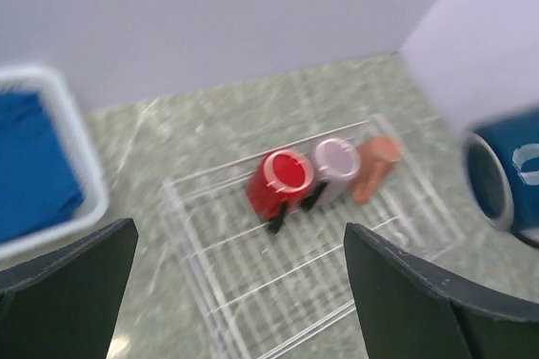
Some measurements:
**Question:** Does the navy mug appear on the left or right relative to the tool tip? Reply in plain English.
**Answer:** Should be right.

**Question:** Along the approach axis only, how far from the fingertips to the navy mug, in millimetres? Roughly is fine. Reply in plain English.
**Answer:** About 81 millimeters, forward only.

